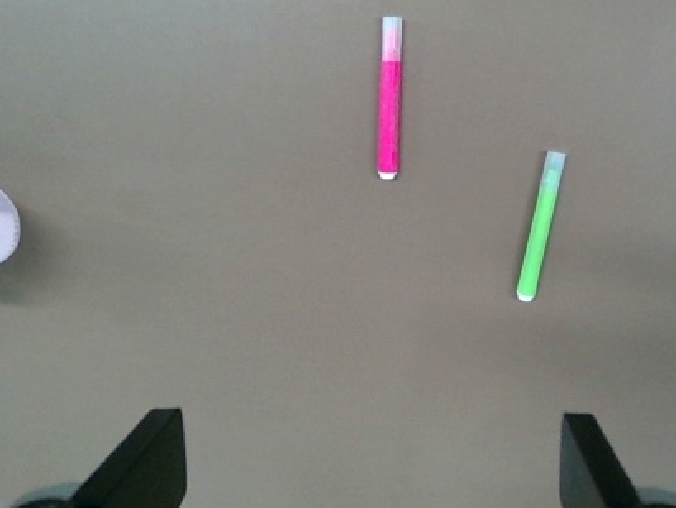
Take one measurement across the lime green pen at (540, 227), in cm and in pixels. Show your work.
True size ≈ 12.9 cm
Edge pixels: (524, 299), (557, 152)
Size in pixels = sqrt((557 - 524)^2 + (299 - 152)^2) = 151 px
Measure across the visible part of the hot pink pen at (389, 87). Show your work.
True size ≈ 13.2 cm
Edge pixels: (387, 179), (392, 17)
Size in pixels = sqrt((392 - 387)^2 + (179 - 17)^2) = 162 px
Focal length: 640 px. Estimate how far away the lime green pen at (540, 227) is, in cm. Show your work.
Depth = focal length * true size / size in pixels = 640 * 12.9 / 151 = 54.7 cm
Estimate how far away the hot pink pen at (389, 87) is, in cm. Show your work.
Depth = focal length * true size / size in pixels = 640 * 13.2 / 162 = 52.1 cm
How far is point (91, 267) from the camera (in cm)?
57.2
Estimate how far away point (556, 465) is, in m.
0.594
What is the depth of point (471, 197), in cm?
54.8
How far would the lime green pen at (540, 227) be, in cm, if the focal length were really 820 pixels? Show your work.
Depth = focal length * true size / size in pixels = 820 * 12.9 / 151 = 70.1 cm
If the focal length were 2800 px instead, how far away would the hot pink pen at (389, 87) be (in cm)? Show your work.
Depth = focal length * true size / size in pixels = 2800 * 13.2 / 162 = 228.1 cm
